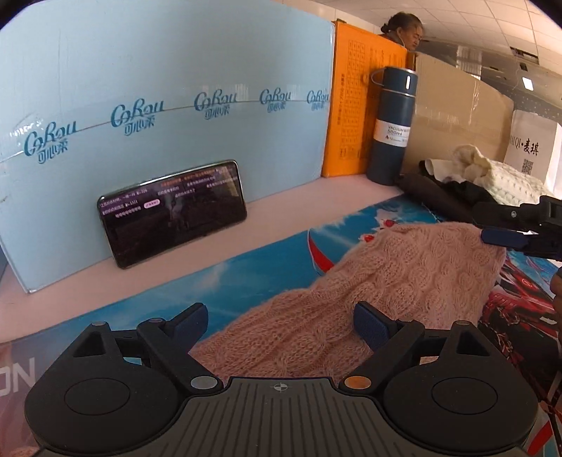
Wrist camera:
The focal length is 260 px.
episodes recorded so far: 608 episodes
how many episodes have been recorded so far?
608 episodes
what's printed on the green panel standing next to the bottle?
that panel is orange, not green, and no print is clear on it
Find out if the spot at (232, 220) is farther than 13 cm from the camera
Yes
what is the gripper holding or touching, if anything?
it doesn't seem to be holding anything, though there's a crumpled brownish knitted cloth right by its fingers.
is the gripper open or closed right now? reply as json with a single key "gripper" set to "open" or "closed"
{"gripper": "open"}
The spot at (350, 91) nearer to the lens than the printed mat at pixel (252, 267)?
No
